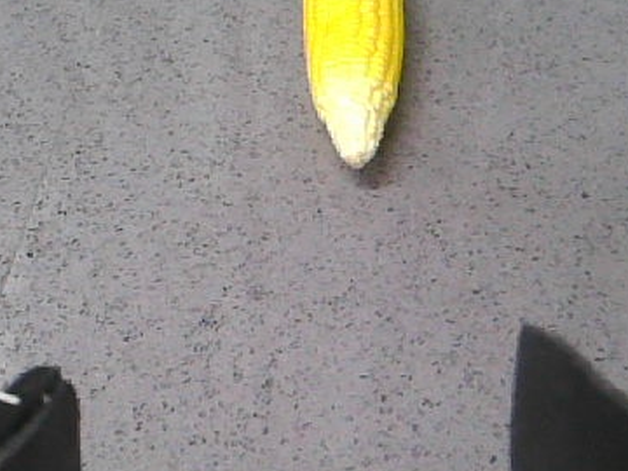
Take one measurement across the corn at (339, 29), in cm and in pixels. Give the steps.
Actual span ≈ 4.6 cm
Edges: (304, 29), (403, 29)
Span in pixels = 403 - 304 = 99 px
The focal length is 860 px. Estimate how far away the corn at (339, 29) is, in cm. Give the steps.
Distance from the camera = focal length · actual span / span in pixels = 860 · 4.6 / 99 = 40.0 cm
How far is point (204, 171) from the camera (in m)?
0.38
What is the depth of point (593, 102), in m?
0.41
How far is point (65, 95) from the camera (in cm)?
42.0
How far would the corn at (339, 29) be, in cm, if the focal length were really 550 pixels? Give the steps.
Distance from the camera = focal length · actual span / span in pixels = 550 · 4.6 / 99 = 25.6 cm
